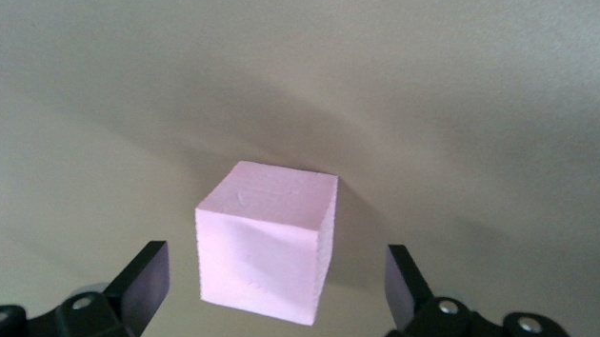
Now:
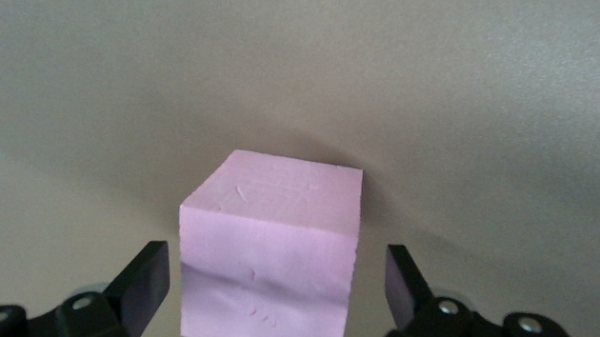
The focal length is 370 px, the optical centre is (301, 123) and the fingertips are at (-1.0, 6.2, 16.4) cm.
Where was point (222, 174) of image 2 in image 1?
[228, 183]
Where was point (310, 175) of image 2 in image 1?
[295, 182]
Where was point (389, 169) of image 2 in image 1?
[362, 175]
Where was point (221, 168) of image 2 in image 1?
[228, 177]
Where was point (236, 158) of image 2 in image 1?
[240, 168]
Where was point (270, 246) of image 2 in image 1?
[258, 237]
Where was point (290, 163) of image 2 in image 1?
[280, 171]
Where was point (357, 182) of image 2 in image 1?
[331, 187]
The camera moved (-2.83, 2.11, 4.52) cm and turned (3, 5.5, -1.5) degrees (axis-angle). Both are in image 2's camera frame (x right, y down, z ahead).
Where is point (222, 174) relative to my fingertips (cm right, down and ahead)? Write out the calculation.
Match in image 1: (228, 183)
Lens distortion: small
Without the rotation = (228, 183) rotated by (-3, -5.5, 1.5) degrees = (187, 202)
Shift in x = 187 − 222 = -35 px
Pixels from centre = 187 − 301 = -114 px
Depth = (focal length × move right − pixels from centre × move ahead) / shift = (370 × (-2.83) − (-114) × 4.52) / (-35) = (-1047.1 − (-515.28)) / (-35) = -531.82 / (-35) = 15.2 cm
Right of the camera = (x − centre x) × depth / focal length = (222 − 301) × 15.2 / 370 = -3.2 cm
Down from the camera = (y − centre y) × depth / focal length = (174 − 123) × 15.2 / 370 = 2.1 cm
From the fingertips = (right, down, depth) − fingertips = (-3.2, 2.1, 15.2) − (-1.0, 6.2, 16.4) = (-2.2, -4.1, -1.2) cm
Would closing now pinch that exact spot? no
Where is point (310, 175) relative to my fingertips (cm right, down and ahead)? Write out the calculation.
Match in image 1: (295, 182)
Lens distortion: small
Without the rotation = (295, 182) rotated by (-3, -5.5, 1.5) degrees = (257, 202)
Shift in x = 257 − 310 = -53 px
Pixels from centre = 257 − 301 = -44 px
Depth = (focal length × move right − pixels from centre × move ahead) / shift = (370 × (-2.83) − (-44) × 4.52) / (-53) = (-1047.1 − (-198.88)) / (-53) = -848.22 / (-53) = 16.0 cm
Right of the camera = (x − centre x) × depth / focal length = (310 − 301) × 16.0 / 370 = 0.4 cm
Down from the camera = (y − centre y) × depth / focal length = (175 − 123) × 16.0 / 370 = 2.2 cm
From the fingertips = (right, down, depth) − fingertips = (0.4, 2.2, 16.0) − (-1.0, 6.2, 16.4) = (1.4, -4.0, -0.4) cm
Would closing now pinch that exact spot? no
